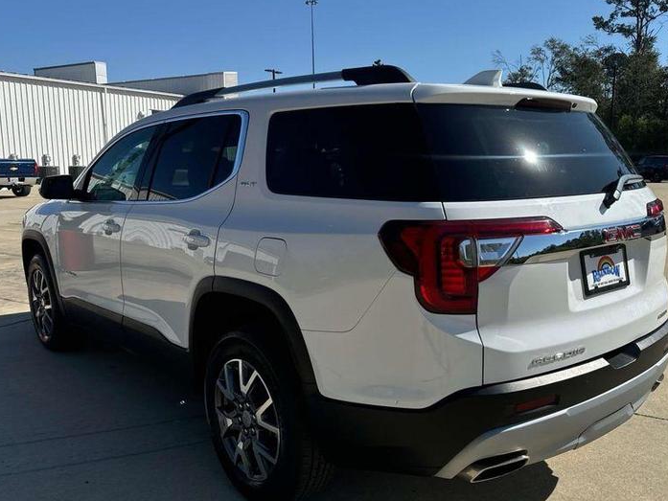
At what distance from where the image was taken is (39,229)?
5317 millimetres

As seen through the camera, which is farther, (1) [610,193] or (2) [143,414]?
(2) [143,414]

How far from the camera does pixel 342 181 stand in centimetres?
269

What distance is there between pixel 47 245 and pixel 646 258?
13.8ft

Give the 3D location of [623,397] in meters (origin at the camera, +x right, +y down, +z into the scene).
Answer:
(1.22, 0.62, 2.73)

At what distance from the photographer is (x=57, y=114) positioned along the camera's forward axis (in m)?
33.1

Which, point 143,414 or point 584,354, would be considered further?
point 143,414

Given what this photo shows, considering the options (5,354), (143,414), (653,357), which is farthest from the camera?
(5,354)

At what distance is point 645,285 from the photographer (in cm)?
297

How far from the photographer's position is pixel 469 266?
229cm

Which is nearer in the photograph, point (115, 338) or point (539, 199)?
point (539, 199)

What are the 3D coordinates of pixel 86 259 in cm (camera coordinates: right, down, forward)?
(-164, 6, 456)

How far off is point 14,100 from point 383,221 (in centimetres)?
3266

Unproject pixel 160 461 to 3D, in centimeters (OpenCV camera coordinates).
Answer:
(-92, 112, 357)

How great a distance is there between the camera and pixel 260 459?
9.90 ft

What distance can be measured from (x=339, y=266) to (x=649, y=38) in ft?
230

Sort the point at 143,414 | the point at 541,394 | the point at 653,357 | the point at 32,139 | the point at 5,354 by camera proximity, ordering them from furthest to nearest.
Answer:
the point at 32,139 > the point at 5,354 > the point at 143,414 > the point at 653,357 > the point at 541,394

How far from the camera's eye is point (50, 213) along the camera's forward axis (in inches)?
203

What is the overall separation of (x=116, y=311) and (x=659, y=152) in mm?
57247

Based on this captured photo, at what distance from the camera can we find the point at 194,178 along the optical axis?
3545 mm

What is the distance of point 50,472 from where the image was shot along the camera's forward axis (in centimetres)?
347

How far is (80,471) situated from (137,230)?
133 cm

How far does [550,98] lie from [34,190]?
30553mm
